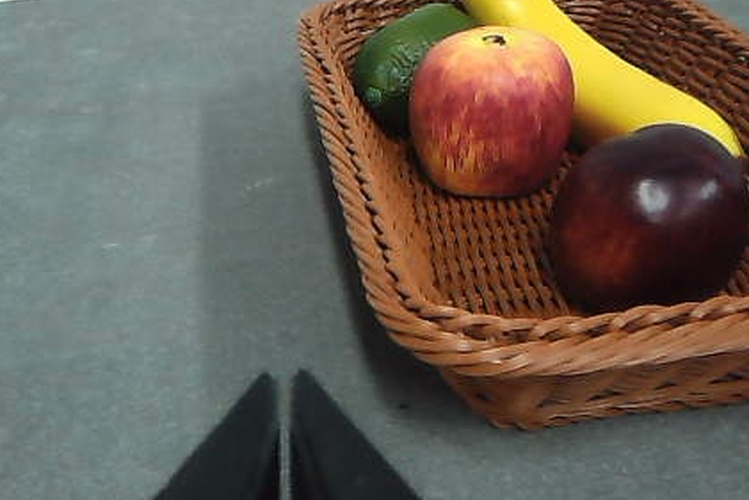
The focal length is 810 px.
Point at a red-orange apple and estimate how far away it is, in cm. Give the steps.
Pixel: (491, 89)
Edges: (491, 27), (491, 194)
Apparent size = 194 - 27 = 167 px
Physical size ≈ 7.1 cm
Depth = focal length · physical size / apparent size = 810 · 7.1 / 167 = 34.4 cm
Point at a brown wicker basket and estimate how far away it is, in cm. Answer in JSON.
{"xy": [459, 289], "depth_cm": 30.9}
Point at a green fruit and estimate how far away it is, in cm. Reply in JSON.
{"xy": [388, 57], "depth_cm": 38.8}
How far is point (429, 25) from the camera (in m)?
0.399
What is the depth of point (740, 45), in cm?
35.1
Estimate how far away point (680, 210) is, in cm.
25.5
